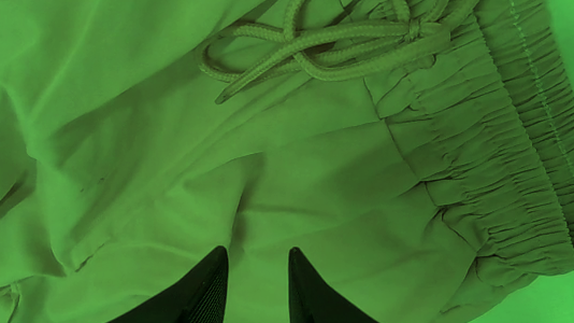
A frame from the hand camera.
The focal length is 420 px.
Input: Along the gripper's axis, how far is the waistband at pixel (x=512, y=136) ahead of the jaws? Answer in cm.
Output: 4.4
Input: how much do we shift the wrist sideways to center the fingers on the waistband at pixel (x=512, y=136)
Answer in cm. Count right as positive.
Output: +9.9
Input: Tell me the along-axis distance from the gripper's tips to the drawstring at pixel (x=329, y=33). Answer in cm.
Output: 6.8
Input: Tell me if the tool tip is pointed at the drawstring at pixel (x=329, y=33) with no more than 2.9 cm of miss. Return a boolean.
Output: false
